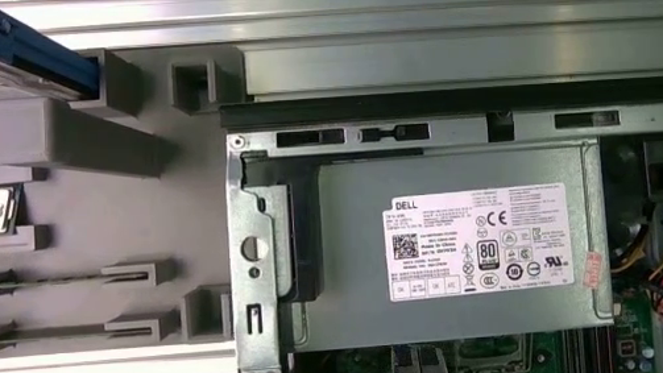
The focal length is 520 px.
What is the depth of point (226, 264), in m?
0.362
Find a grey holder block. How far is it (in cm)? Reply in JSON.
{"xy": [34, 131], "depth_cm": 22.5}
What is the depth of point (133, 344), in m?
0.339
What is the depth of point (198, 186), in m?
0.364
